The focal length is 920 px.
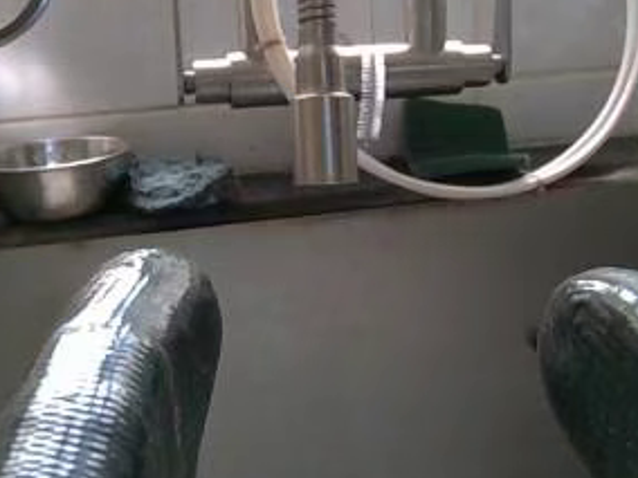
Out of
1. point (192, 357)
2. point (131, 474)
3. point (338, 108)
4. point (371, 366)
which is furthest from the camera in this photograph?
point (371, 366)

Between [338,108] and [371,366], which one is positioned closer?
[338,108]

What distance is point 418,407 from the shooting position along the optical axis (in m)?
0.54

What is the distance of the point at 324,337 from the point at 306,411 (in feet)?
0.15

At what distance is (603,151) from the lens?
0.55 metres

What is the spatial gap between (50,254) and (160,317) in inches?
16.02

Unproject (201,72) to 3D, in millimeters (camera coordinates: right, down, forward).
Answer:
(-62, -88, 481)

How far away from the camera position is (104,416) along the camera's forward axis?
0.07 metres

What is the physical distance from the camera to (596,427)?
9.3 cm

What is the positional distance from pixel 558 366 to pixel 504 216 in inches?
16.52

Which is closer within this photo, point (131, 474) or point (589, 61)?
point (131, 474)

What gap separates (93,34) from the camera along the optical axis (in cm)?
50.4

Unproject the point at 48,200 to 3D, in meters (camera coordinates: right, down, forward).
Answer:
(-0.139, -0.020, 0.467)

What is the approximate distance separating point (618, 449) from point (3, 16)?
45.8 cm

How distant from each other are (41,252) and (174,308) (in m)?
0.40

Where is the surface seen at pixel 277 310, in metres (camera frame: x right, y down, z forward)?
(-0.023, 0.040, 0.504)

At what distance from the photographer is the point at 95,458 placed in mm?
62

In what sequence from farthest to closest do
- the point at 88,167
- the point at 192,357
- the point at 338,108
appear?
the point at 88,167, the point at 338,108, the point at 192,357

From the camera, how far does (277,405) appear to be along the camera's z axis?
1.712 feet

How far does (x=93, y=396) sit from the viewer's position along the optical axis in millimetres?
67

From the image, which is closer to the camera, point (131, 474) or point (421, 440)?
point (131, 474)

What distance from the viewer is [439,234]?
50.9cm

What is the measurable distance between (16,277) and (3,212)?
3.5 cm
